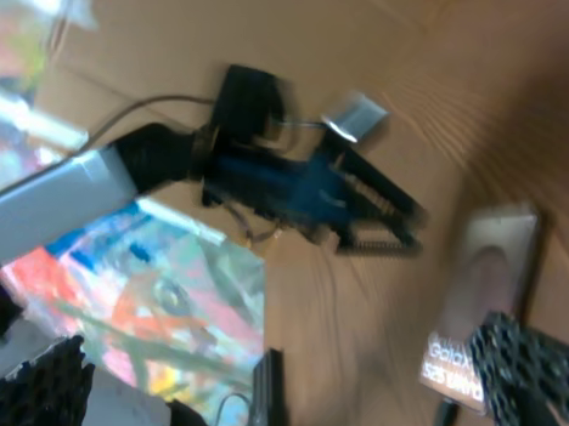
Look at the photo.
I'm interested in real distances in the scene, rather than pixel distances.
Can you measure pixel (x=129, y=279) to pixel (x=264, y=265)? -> Looks like 38 centimeters.
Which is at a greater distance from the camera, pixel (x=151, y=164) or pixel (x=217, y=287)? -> It would be pixel (x=217, y=287).
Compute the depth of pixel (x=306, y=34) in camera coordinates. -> Its depth is about 73 centimeters.
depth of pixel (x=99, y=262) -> Roughly 100 centimeters from the viewpoint.
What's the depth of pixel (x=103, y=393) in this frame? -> That's 41 centimeters.
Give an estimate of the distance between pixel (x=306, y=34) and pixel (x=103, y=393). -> Roughly 66 centimeters in a straight line.
